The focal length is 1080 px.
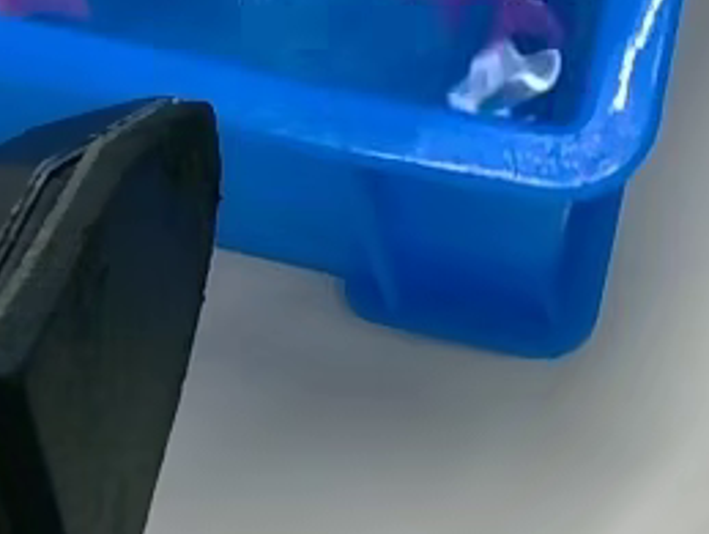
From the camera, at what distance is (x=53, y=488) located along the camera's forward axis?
0.065m

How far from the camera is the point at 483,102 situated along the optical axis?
0.199 metres

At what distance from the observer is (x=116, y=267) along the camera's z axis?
0.073 meters

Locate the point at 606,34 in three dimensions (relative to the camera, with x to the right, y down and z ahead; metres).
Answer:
(0.036, -0.033, 0.148)

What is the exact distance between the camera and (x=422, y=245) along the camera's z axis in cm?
18.0

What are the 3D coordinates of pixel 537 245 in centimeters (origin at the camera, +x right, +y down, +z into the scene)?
(3.0, -0.4, 17.1)

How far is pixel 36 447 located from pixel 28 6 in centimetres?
17.2

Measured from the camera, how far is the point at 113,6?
220mm

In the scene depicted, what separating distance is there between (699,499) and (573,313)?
0.040m

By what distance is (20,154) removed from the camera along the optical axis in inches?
3.10

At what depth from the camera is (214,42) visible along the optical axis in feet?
0.702

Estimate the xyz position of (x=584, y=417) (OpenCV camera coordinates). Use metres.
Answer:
(0.042, 0.028, 0.196)

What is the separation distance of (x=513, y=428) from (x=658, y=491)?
0.093ft

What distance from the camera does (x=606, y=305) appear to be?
20.1 centimetres

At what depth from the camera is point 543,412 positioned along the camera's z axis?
0.647 ft
